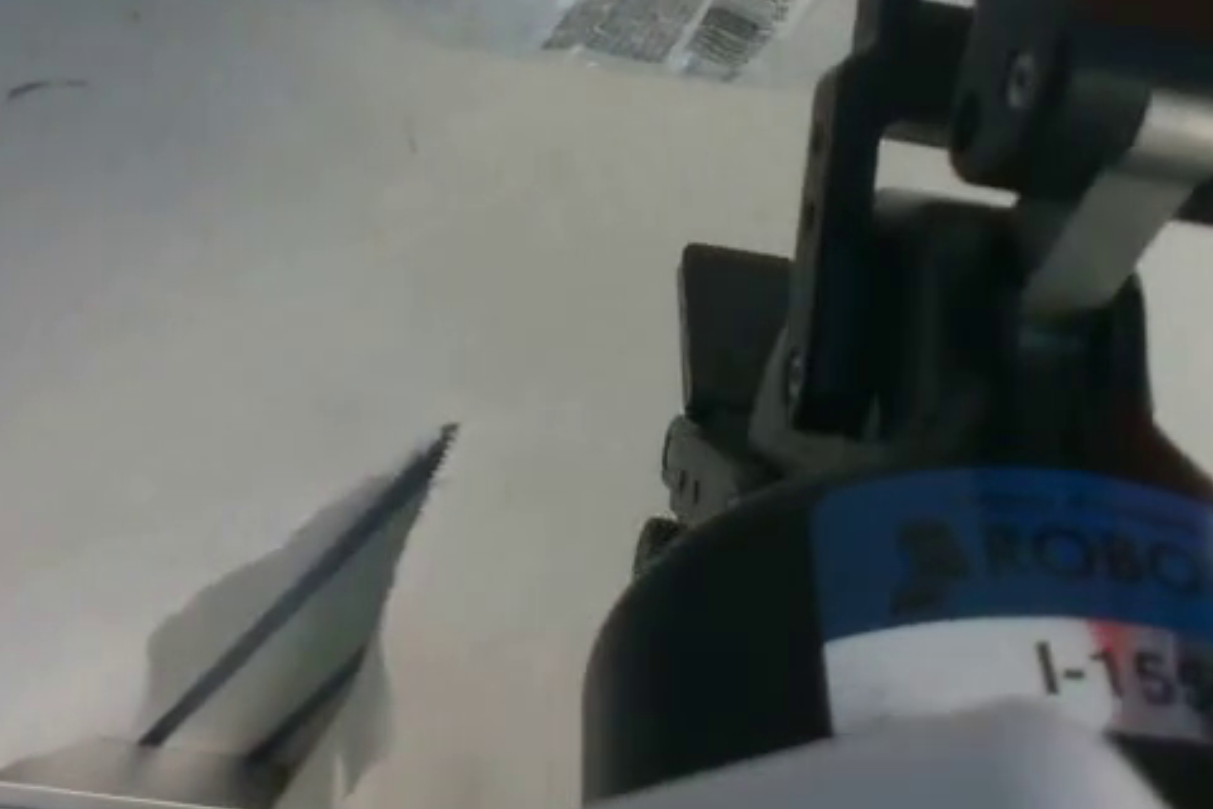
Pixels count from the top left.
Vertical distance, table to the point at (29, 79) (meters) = 0.00
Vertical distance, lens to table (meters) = 0.27
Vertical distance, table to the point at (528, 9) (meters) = 0.06
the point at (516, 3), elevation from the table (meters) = 0.06
